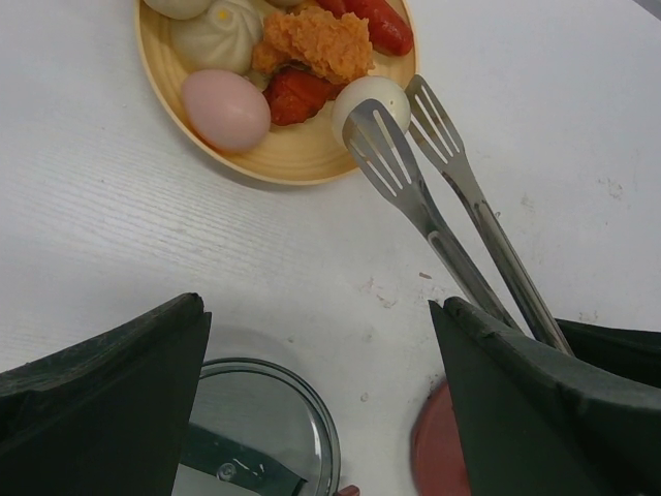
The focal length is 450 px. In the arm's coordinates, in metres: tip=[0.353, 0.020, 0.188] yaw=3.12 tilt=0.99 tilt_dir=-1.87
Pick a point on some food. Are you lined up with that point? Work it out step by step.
Food: pixel (225, 103)
Where the gripper would land if lowered straight down: (234, 288)
Error right in the picture ~ -0.015 m
Error up in the picture ~ 0.115 m
Picture right, in the arm's axes = (cos(yaw), sin(yaw)) = (cos(3.12), sin(3.12)) = (-1.000, 0.022)
Picture up, in the arm's axes = (-sin(yaw), cos(yaw)) = (-0.022, -1.000)
Move = error right * picture right + error up * picture up = -0.015 * (-1.000, 0.022) + 0.115 * (-0.022, -1.000) = (0.012, -0.115) m
Target = tip + move = (0.353, 0.020) + (0.012, -0.115) = (0.365, -0.095) m
Length of the move = sqrt(0.012**2 + (-0.115)**2) = 0.116 m
Lined up (within 0.02 m)? 0.116 >= 0.02, so no
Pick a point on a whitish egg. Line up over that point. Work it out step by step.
Whitish egg: pixel (377, 88)
Where the gripper would land if lowered straight down: (234, 288)
Error right in the picture ~ 0.064 m
Error up in the picture ~ 0.119 m
Picture right, in the arm's axes = (cos(yaw), sin(yaw)) = (cos(3.12), sin(3.12)) = (-1.000, 0.022)
Picture up, in the arm's axes = (-sin(yaw), cos(yaw)) = (-0.022, -1.000)
Move = error right * picture right + error up * picture up = 0.064 * (-1.000, 0.022) + 0.119 * (-0.022, -1.000) = (-0.067, -0.118) m
Target = tip + move = (0.353, 0.020) + (-0.067, -0.118) = (0.286, -0.098) m
Length of the move = sqrt((-0.067)**2 + (-0.118)**2) = 0.136 m
Already lined up (within 0.02 m)? 0.136 >= 0.02, so no
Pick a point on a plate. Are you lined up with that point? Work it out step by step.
Plate: pixel (298, 159)
Where the gripper would land if lowered straight down: (234, 288)
Error right in the picture ~ 0.042 m
Error up in the picture ~ 0.094 m
Picture right, in the arm's axes = (cos(yaw), sin(yaw)) = (cos(3.12), sin(3.12)) = (-1.000, 0.022)
Picture up, in the arm's axes = (-sin(yaw), cos(yaw)) = (-0.022, -1.000)
Move = error right * picture right + error up * picture up = 0.042 * (-1.000, 0.022) + 0.094 * (-0.022, -1.000) = (-0.044, -0.093) m
Target = tip + move = (0.353, 0.020) + (-0.044, -0.093) = (0.309, -0.073) m
Length of the move = sqrt((-0.044)**2 + (-0.093)**2) = 0.103 m
Lined up (within 0.02 m)? 0.103 >= 0.02, so no
